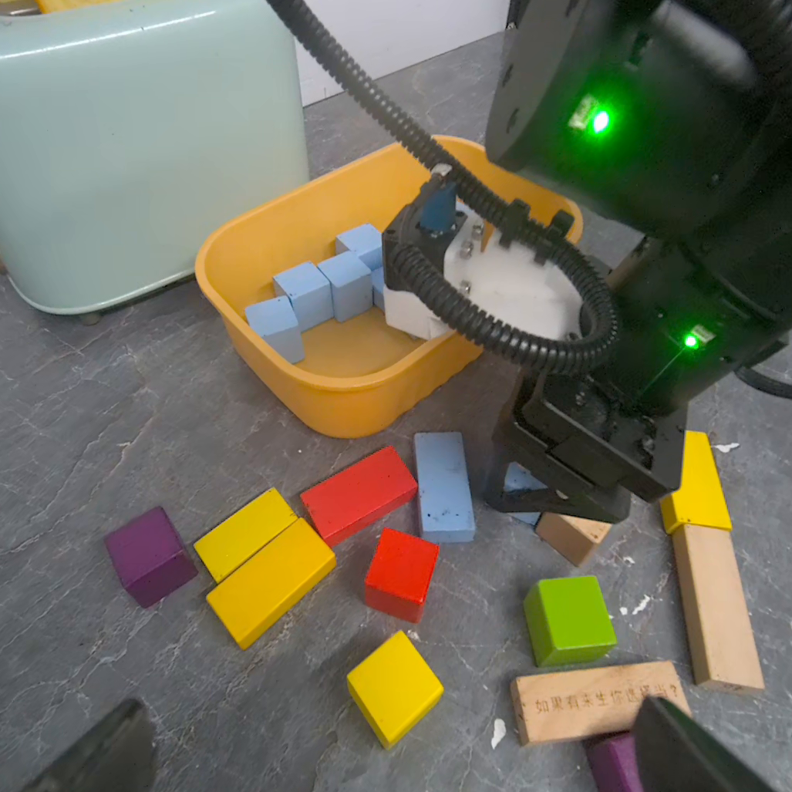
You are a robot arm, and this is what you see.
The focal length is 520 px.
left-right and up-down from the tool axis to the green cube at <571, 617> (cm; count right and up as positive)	[8, -9]
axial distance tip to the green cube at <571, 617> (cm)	11
